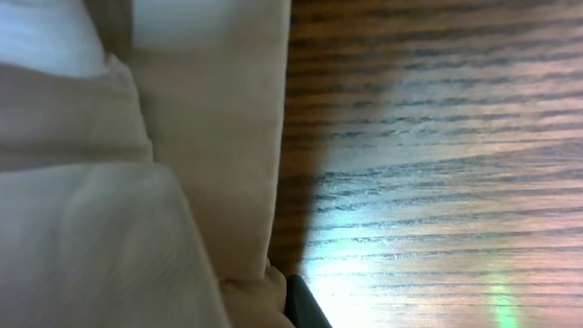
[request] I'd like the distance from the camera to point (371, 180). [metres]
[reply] About 0.065 m
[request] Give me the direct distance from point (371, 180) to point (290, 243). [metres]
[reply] About 0.030 m
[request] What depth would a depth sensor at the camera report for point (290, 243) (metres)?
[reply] About 0.084 m
